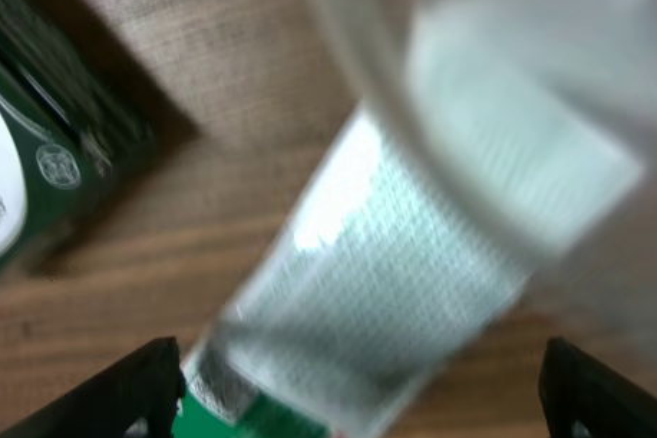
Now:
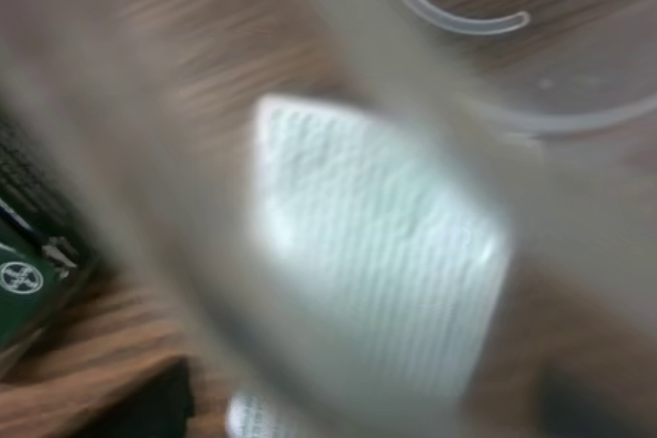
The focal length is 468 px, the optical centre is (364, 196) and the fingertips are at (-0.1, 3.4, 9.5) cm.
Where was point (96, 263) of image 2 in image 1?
[125, 166]
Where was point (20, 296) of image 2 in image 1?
[57, 187]
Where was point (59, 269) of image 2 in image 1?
[96, 165]
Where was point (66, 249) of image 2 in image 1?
[102, 146]
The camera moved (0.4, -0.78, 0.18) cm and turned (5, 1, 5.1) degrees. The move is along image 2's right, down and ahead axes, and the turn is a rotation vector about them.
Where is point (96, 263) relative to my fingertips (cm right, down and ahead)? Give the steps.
In image 1: (125, 166)
Lens distortion: small
Corrected for the turn = (125, 166) rotated by (-5, -1, -5.1) degrees = (115, 229)
Disparity in y = 229 - 263 = -34 px
Pixels from centre = 229 - 196 = 33 px
Depth = (focal length * move down - pixels from centre * move ahead) / disparity = (468 * (-0.78) - 33 * 0.18) / (-34) = (-365.04 - 5.94) / (-34) = -370.98 / (-34) = 10.9 cm
Right of the camera = (x - centre x) * depth / focal length = (96 - 364) * 10.9 / 468 = -6.2 cm
Down from the camera = (y - centre y) * depth / focal length = (263 - 196) * 10.9 / 468 = 1.6 cm
From the fingertips = (right, down, depth) - fingertips = (-6.2, 1.6, 10.9) - (-0.1, 3.4, 9.5) = (-6.1, -1.8, 1.4) cm
If I closed now, would that point be between the fingertips? no
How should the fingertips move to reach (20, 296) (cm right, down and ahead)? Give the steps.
In image 1: (57, 187)
Lens distortion: small
Corrected for the turn = (57, 187) rotated by (-5, -1, -5.1) degrees = (46, 256)
Disparity in y = 256 - 296 = -40 px
Pixels from centre = 256 - 196 = 60 px
Depth = (focal length * move down - pixels from centre * move ahead) / disparity = (468 * (-0.78) - 60 * 0.18) / (-40) = (-365.04 - 10.8) / (-40) = -375.84 / (-40) = 9.4 cm
Right of the camera = (x - centre x) * depth / focal length = (20 - 364) * 9.4 / 468 = -6.9 cm
Down from the camera = (y - centre y) * depth / focal length = (296 - 196) * 9.4 / 468 = 2.0 cm
From the fingertips = (right, down, depth) - fingertips = (-6.9, 2.0, 9.4) - (-0.1, 3.4, 9.5) = (-6.8, -1.4, -0.1) cm
If I closed now, would that point be between the fingertips? no
